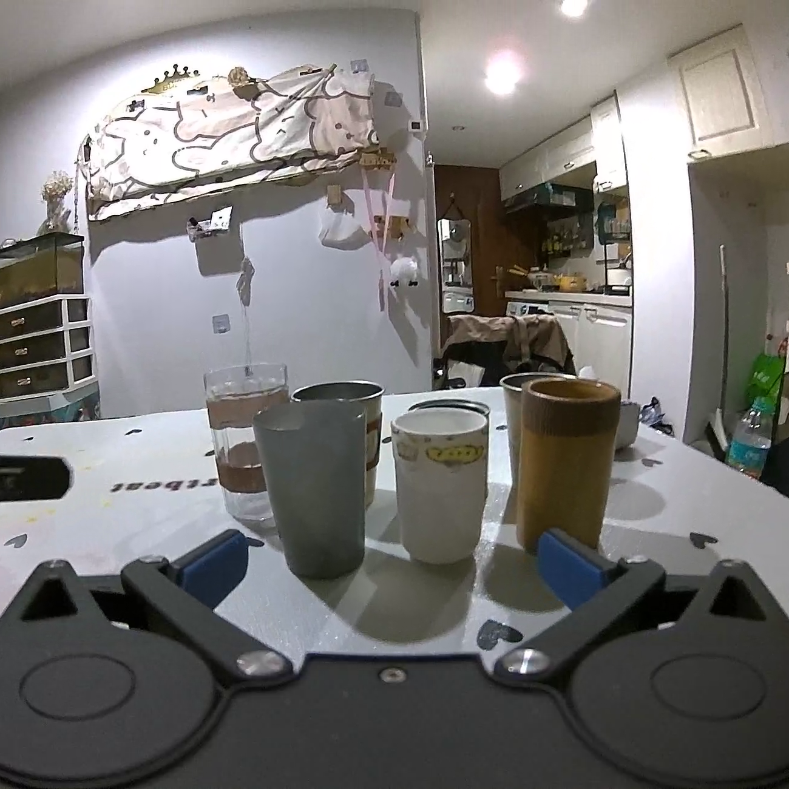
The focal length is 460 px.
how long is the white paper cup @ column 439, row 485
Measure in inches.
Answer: 4.7 inches
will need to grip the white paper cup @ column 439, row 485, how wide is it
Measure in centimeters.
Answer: 6.1 centimeters
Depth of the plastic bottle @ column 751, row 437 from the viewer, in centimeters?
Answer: 125.7 centimeters
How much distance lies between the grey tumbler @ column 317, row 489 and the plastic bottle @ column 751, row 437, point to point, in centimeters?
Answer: 163.7 centimeters
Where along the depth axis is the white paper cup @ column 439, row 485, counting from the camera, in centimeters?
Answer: 28.3 centimeters
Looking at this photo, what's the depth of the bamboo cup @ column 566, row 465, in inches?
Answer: 11.2 inches
